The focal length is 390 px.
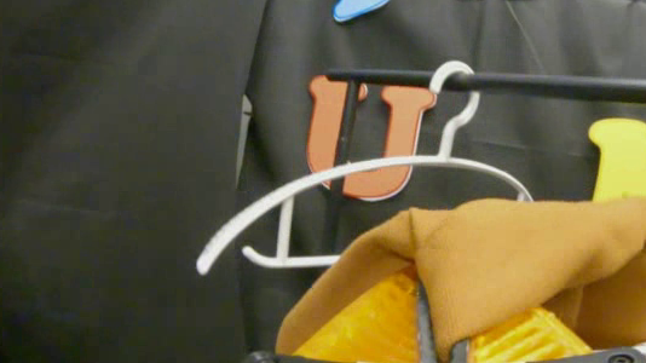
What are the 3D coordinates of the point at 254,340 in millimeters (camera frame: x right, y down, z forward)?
(-234, 533, 1051)

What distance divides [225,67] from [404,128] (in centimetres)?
44.9

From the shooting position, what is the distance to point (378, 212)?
0.794 metres

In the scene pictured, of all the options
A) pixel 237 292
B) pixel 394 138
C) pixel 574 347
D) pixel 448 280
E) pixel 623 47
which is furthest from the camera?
pixel 237 292

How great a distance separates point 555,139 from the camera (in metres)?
0.583

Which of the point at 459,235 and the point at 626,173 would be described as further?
the point at 626,173

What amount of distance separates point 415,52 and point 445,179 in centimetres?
29.8

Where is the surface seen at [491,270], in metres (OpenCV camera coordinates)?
(0.051, 0.035, 0.113)

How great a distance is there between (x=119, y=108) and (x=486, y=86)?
0.745 m

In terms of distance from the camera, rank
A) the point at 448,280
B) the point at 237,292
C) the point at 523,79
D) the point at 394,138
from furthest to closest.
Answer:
1. the point at 237,292
2. the point at 394,138
3. the point at 523,79
4. the point at 448,280

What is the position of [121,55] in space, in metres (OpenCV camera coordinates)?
(-0.446, -0.255, 0.704)

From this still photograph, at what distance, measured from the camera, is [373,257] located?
0.154m

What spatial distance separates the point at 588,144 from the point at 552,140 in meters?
0.068

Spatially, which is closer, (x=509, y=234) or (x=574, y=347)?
(x=574, y=347)

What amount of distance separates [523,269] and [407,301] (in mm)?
39

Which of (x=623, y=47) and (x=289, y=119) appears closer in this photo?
(x=623, y=47)

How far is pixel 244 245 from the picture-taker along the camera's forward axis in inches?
38.47

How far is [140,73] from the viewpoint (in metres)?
0.742

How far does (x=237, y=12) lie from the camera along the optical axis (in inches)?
32.97

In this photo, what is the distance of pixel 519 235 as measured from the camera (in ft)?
0.409

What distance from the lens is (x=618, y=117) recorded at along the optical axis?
51.6 centimetres

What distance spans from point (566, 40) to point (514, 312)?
68.1 cm

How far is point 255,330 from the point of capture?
1.045 m
